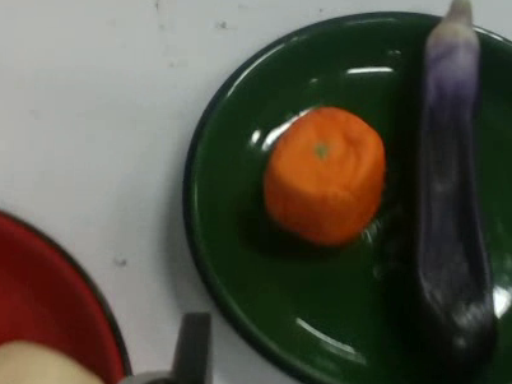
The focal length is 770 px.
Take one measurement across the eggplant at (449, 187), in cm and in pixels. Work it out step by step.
Real span ≈ 18.6 cm
Edges: (439, 23), (461, 378)
Span in pixels = √((461 − 439)² + (378 − 23)²) = 356 px
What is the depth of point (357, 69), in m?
0.447
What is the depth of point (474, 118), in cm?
39.6
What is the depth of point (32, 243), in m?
0.375
